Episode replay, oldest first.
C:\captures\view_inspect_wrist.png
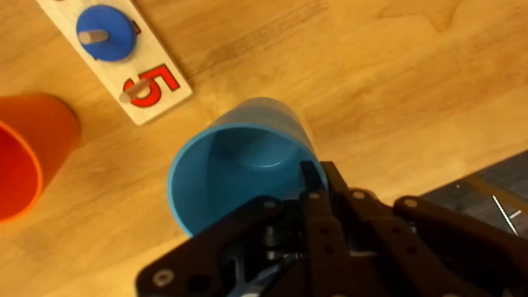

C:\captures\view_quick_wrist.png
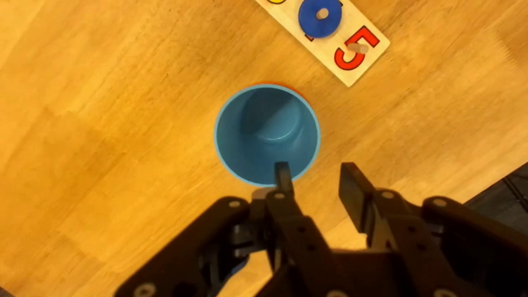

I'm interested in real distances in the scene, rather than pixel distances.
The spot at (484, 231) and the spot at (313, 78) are 9.0 inches apart.
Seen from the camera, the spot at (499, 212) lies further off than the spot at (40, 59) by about 39.6 inches.
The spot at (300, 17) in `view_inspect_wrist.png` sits 9.8 inches from the camera.
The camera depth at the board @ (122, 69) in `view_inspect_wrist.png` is 9.5 inches.
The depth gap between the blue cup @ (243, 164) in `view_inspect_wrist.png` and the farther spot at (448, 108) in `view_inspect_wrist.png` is 2.9 inches.
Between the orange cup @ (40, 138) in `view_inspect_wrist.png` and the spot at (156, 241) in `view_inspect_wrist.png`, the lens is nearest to the orange cup @ (40, 138) in `view_inspect_wrist.png`.
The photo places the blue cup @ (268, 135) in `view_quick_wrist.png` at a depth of 12.8 inches.
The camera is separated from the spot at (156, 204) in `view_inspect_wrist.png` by 11.9 inches.
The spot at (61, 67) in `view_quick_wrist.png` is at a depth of 12.6 inches.
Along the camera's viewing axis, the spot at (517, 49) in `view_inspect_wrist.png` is 11.0 inches out.
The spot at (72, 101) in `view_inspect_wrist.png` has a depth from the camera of 10.1 inches.
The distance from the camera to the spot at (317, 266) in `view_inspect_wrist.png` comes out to 3.1 inches.
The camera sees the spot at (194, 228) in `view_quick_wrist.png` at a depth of 4.1 inches.
